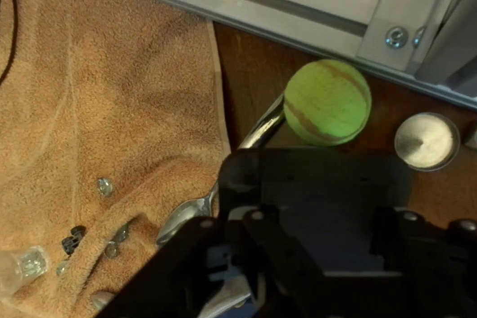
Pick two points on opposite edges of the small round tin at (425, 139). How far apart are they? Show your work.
Real size ≈ 4.5 cm
Endpoints: (404, 121), (450, 161)
Size in pixels = √((450 - 404)² + (161 - 121)²) = 61 px
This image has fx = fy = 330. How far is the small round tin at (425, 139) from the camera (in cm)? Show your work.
Depth = focal length × real size / size in pixels = 330 × 4.5 / 61 = 24.3 cm
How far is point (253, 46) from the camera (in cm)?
30.0
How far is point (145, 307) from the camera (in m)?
0.081
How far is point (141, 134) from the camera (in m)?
0.333
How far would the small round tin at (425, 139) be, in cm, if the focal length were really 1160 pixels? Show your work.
Depth = focal length × real size / size in pixels = 1160 × 4.5 / 61 = 85.6 cm
